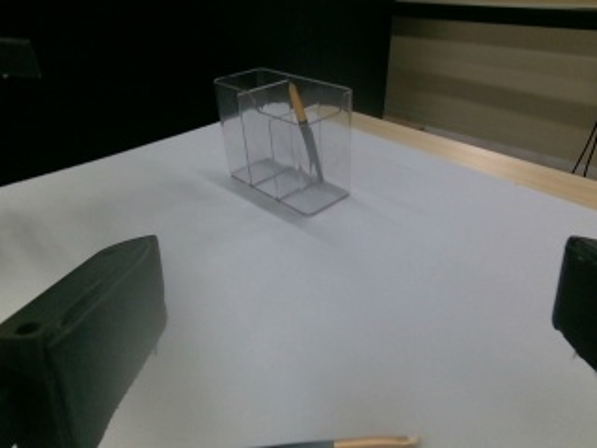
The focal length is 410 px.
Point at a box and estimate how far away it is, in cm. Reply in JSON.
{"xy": [308, 133], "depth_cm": 32.1}
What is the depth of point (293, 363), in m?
0.23
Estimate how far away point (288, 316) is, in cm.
26.1
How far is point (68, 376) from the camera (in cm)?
5.1
